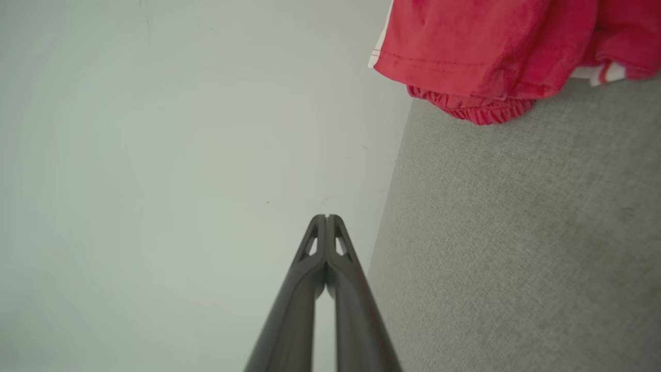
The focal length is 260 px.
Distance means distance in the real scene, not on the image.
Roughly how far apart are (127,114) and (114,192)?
0.478ft

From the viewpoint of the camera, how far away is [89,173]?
16.95 inches

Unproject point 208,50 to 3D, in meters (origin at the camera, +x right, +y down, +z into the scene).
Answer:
(-0.178, -0.198, 0.373)

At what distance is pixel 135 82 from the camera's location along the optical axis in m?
0.385

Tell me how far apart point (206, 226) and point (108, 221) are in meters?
0.183

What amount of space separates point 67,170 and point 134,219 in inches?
5.47

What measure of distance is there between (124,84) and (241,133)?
19.2 centimetres

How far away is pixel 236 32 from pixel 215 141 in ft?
0.552

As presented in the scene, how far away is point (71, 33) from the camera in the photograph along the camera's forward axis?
360 mm

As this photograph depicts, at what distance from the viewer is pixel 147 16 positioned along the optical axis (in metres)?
0.356

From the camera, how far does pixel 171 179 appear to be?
0.436m

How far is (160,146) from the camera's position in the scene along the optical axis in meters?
0.417

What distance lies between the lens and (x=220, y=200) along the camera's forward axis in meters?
0.449

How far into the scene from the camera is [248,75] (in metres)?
0.386

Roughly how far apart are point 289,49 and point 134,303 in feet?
1.910

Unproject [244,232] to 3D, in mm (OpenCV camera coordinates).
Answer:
(-157, 89, 472)

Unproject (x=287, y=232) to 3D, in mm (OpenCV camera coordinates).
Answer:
(-79, 90, 479)

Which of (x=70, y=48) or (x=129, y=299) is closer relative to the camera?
(x=70, y=48)

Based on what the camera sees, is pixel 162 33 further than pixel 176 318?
No

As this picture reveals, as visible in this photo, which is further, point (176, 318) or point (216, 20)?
point (176, 318)

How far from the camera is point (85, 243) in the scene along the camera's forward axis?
47.4 centimetres
